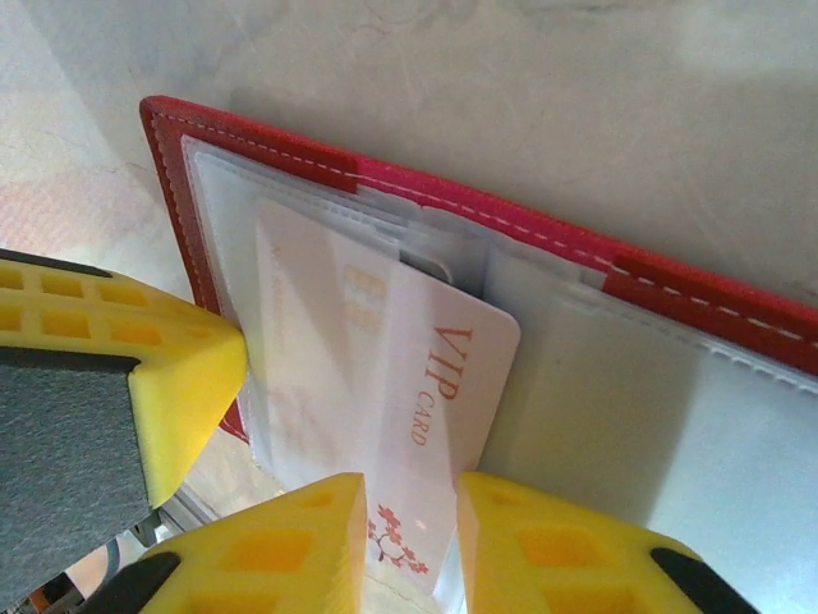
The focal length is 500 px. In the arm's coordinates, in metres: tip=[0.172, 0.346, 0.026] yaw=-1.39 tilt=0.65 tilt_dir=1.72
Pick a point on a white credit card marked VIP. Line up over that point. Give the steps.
White credit card marked VIP: at (435, 371)
Spot straight below the gripper: (437, 471)
Offset right in the picture ~ -0.001 m
Offset up in the picture ~ 0.024 m
Picture right, in the arm's axes = (cos(yaw), sin(yaw)) = (cos(-1.39), sin(-1.39)) = (0.180, -0.984)
Picture up, in the arm's axes = (-sin(yaw), cos(yaw)) = (0.984, 0.180)
Move = offset right * picture right + offset up * picture up = -0.001 * (0.180, -0.984) + 0.024 * (0.984, 0.180) = (0.023, 0.005) m
New position = tip + move = (0.172, 0.346) + (0.023, 0.005) = (0.195, 0.351) m
Distance to move = sqrt(0.023**2 + 0.005**2) = 0.024 m
Lined up already (within 0.02 m)? 0.024 >= 0.02, so no
